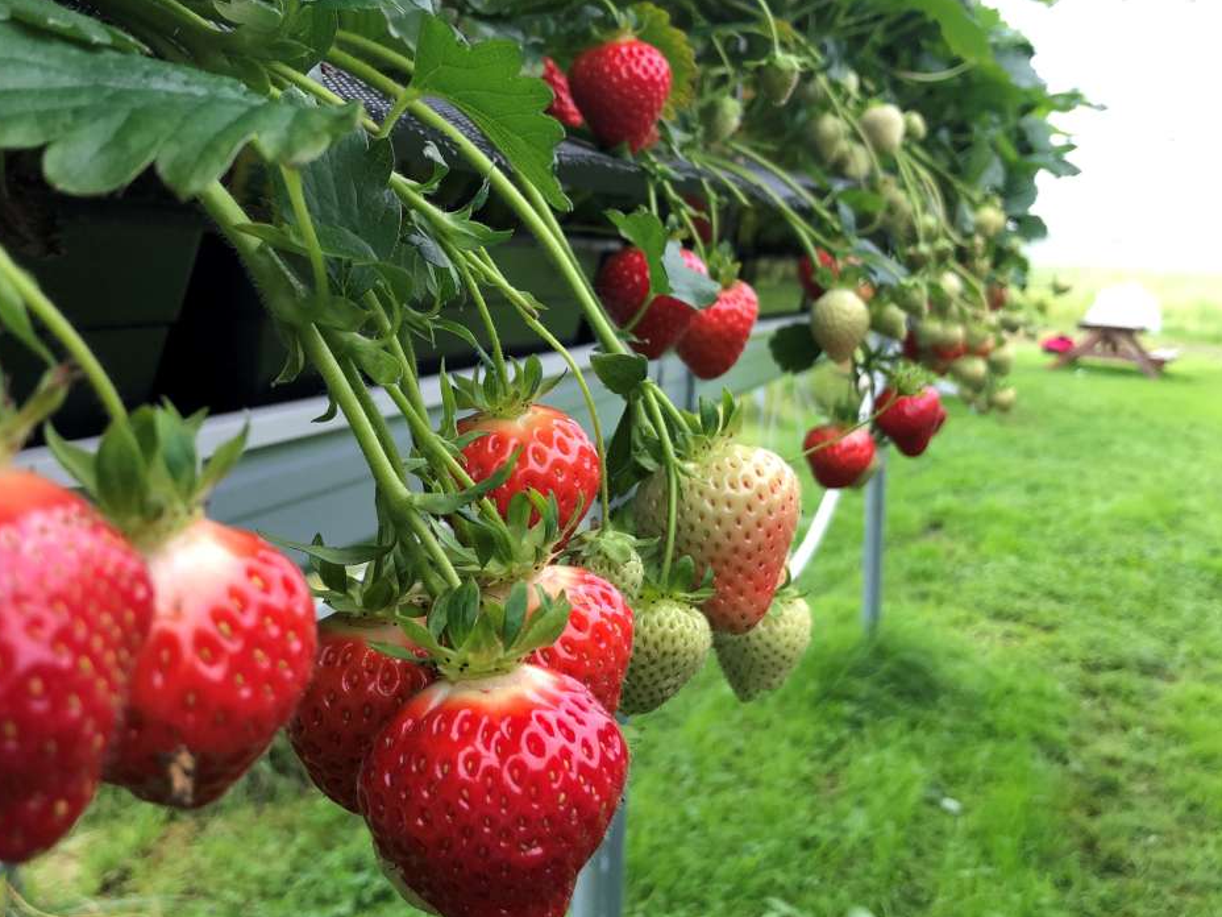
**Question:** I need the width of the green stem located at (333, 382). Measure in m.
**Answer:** 0.003 metres.

